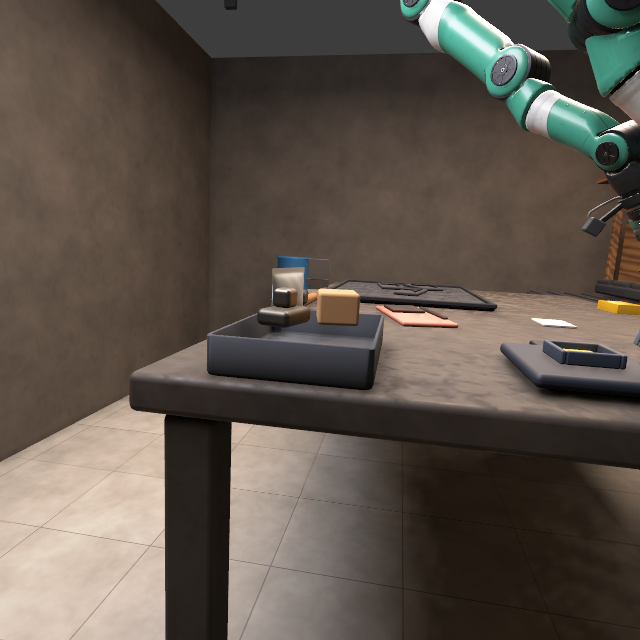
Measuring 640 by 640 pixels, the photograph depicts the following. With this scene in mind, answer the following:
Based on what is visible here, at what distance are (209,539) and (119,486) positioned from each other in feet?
4.36

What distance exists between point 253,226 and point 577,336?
303.3cm

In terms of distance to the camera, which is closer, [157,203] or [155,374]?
[155,374]

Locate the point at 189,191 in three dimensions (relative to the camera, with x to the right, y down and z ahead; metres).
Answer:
(-0.997, -0.982, 3.463)

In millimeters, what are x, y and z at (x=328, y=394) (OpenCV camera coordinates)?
(11, 99, 603)

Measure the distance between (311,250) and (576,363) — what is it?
316.2cm

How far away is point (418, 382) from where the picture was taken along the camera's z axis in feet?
2.19

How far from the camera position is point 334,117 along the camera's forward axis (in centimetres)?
356.4

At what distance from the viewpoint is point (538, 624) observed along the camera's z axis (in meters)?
1.22

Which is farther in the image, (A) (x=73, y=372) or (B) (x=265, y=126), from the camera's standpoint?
(B) (x=265, y=126)

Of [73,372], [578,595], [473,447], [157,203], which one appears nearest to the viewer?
[473,447]

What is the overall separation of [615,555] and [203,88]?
3826 mm

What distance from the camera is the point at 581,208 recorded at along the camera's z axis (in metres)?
3.35

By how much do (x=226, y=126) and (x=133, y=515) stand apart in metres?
3.11

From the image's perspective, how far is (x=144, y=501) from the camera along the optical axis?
170.2 cm

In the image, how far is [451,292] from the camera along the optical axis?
2.10 meters

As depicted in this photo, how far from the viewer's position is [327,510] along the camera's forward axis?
1.70m

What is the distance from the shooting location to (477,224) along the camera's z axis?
3.49 metres

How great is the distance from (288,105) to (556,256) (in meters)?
2.39

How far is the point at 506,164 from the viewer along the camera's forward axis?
339.8 centimetres

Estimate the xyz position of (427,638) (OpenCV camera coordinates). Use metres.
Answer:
(0.274, 0.812, 1.156)

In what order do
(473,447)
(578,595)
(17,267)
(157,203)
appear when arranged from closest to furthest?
(473,447) → (578,595) → (17,267) → (157,203)

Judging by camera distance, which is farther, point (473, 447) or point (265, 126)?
point (265, 126)
